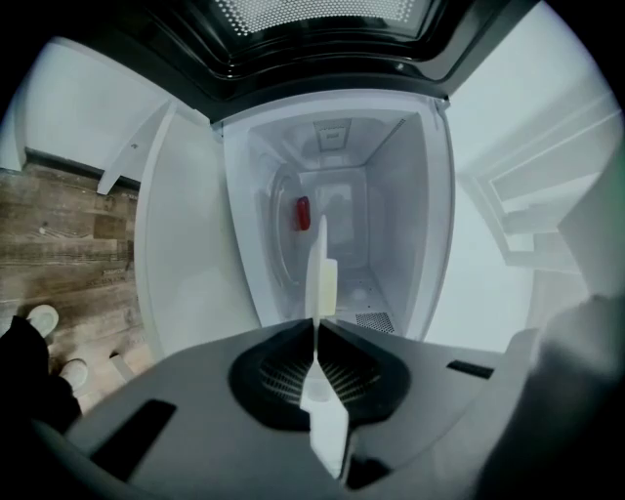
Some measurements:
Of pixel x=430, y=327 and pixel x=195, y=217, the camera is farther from pixel x=430, y=327.
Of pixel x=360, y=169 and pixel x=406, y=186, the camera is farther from pixel x=360, y=169.
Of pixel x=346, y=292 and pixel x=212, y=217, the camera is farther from pixel x=346, y=292.
